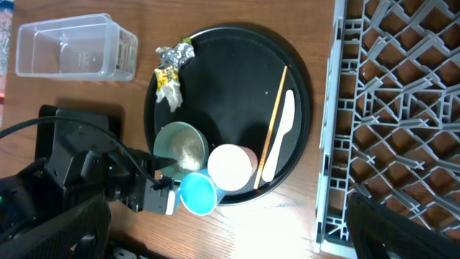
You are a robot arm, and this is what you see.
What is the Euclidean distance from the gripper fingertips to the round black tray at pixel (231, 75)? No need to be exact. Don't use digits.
Forty-one centimetres.
